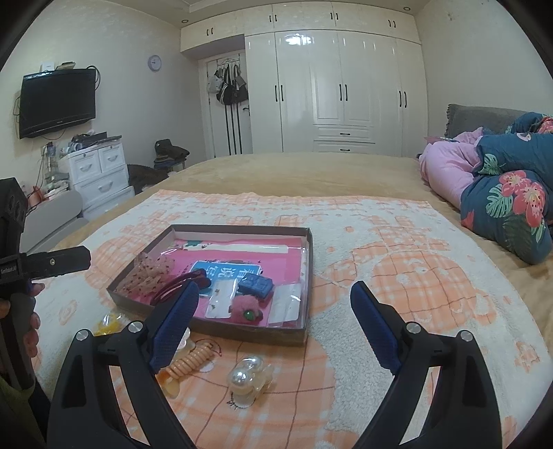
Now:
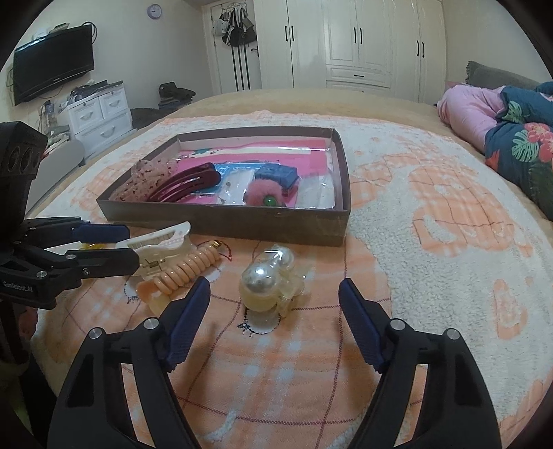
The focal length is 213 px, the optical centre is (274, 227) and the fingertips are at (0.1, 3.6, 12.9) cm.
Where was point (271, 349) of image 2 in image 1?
[248, 418]
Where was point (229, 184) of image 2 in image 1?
[218, 291]
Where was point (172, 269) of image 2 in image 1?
[178, 363]
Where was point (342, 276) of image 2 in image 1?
[300, 370]
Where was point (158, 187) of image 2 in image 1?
[160, 289]
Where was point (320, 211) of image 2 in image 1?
[284, 329]
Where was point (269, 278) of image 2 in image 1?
[246, 378]
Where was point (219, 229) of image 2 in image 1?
[212, 333]
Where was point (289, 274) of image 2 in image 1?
[260, 372]
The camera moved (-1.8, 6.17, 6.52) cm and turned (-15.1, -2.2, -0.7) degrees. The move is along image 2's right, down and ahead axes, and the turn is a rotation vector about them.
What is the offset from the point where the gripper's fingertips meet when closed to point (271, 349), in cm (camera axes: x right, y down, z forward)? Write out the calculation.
Match in image 1: (248, 418)
Lens distortion: too large to triangulate
Depth ≈ 11.2 cm
Right of the camera ≈ -0.2 cm
Down from the camera ≈ 7.3 cm
From the fingertips = (right, down, depth) - fingertips = (-0.2, 7.3, 11.2) - (0.1, 3.6, 12.9) = (-0.3, 3.7, -1.7) cm
Between the fingers? no
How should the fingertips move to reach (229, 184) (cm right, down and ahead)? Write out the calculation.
Match in image 1: (218, 291)
Lens distortion: too large to triangulate
Depth ≈ 23.8 cm
Right of the camera ≈ -5.2 cm
Down from the camera ≈ -4.9 cm
From the fingertips = (right, down, depth) - fingertips = (-5.2, -4.9, 23.8) - (0.1, 3.6, 12.9) = (-5.3, -8.5, 10.9) cm
Between the fingers? no
